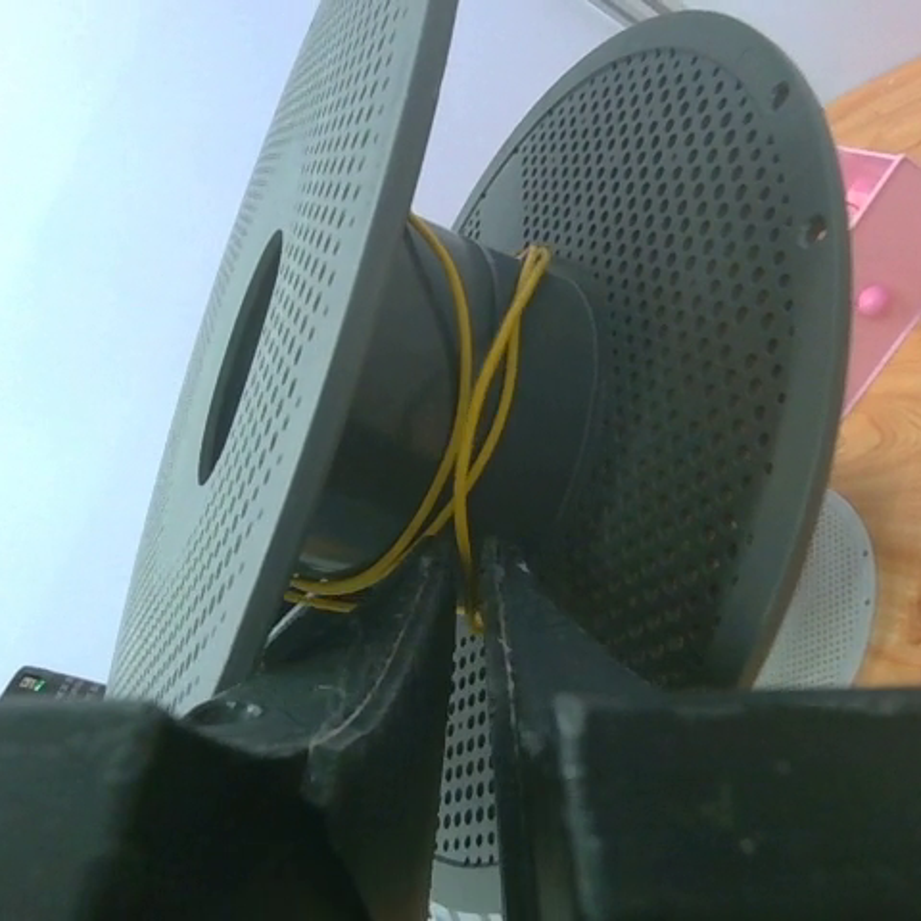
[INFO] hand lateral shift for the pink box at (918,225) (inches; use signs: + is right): +9.7
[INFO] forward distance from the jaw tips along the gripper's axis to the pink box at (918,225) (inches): 13.0
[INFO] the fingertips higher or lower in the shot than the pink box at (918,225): lower
